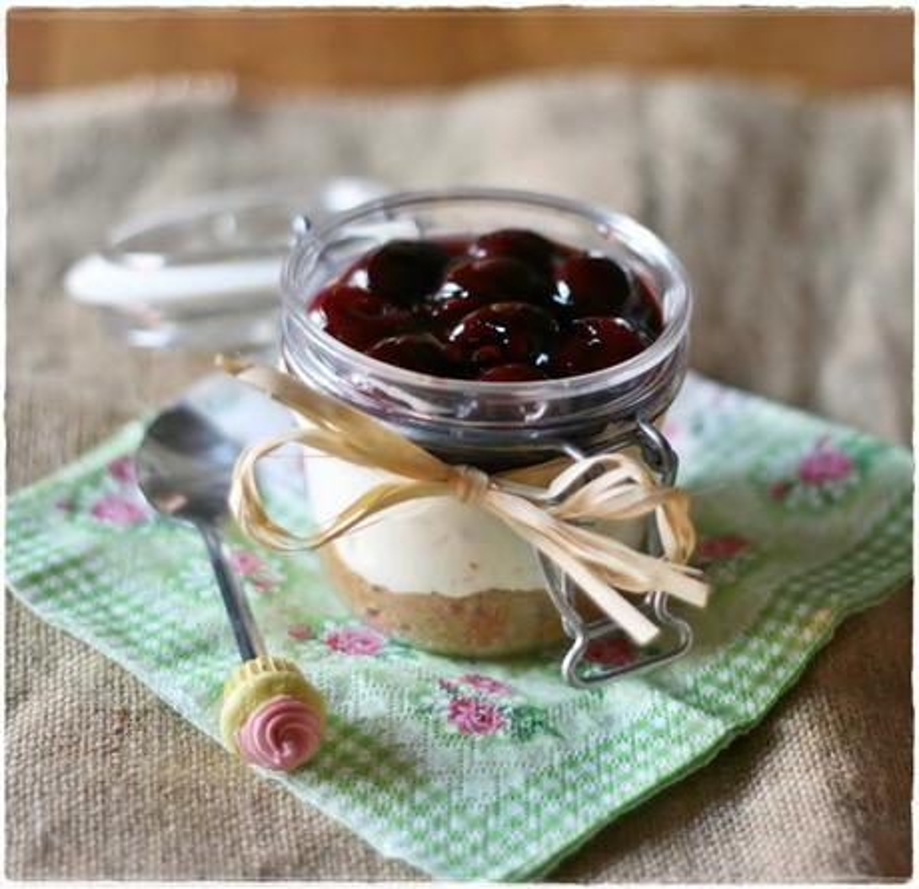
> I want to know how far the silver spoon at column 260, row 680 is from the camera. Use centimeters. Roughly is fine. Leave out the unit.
44
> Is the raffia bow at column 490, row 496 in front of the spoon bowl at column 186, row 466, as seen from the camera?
yes
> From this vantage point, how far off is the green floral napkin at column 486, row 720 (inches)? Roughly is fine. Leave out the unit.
18
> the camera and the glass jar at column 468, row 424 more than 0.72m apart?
no
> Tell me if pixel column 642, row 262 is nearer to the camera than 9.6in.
no
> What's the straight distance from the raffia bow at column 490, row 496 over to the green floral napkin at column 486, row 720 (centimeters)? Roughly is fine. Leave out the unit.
5
